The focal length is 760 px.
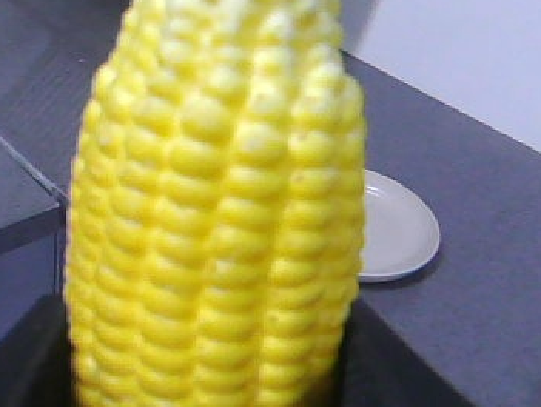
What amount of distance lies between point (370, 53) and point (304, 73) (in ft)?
3.62

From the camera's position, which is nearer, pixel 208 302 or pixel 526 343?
pixel 208 302

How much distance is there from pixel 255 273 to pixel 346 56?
1108 millimetres

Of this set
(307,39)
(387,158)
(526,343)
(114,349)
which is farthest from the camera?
(387,158)

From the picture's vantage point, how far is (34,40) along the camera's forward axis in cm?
115.4

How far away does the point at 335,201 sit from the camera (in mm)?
93

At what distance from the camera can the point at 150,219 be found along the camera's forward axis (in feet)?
0.31

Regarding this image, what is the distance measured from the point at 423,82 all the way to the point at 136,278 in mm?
1050

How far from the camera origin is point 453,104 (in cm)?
108.5

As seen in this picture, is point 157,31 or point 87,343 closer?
point 157,31

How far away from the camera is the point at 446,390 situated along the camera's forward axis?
9.6 cm

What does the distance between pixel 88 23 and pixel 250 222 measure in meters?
1.09

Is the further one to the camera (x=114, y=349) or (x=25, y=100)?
(x=25, y=100)

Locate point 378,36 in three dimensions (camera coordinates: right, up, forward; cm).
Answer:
(15.9, 24.8, 113.3)

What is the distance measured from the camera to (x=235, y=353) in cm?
10.0

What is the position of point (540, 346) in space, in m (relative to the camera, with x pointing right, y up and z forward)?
(0.262, -0.138, 0.786)

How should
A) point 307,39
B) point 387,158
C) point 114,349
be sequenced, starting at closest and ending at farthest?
point 307,39 → point 114,349 → point 387,158

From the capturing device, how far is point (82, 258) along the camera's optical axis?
105 mm

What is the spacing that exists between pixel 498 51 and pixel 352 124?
3.288 ft

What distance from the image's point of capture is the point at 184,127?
0.284 ft

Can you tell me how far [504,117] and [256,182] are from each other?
1016mm

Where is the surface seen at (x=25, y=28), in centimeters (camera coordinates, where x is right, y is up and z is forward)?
(-38.9, 28.0, 118.2)

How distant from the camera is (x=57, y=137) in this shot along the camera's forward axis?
952mm
